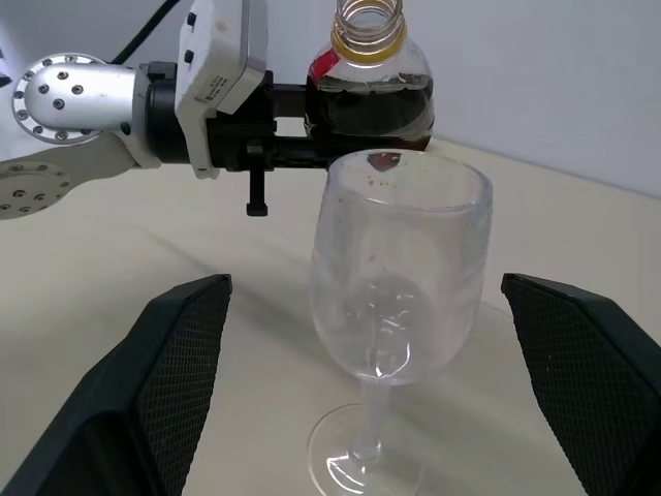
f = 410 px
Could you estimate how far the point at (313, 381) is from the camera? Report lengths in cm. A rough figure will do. 28 cm.
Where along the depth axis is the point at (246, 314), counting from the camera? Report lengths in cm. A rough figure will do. 33 cm.
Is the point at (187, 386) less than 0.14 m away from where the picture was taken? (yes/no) Yes.
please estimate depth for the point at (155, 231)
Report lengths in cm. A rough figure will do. 42 cm.
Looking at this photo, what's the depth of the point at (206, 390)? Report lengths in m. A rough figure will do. 0.08 m.
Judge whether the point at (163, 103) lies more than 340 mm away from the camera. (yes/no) No.
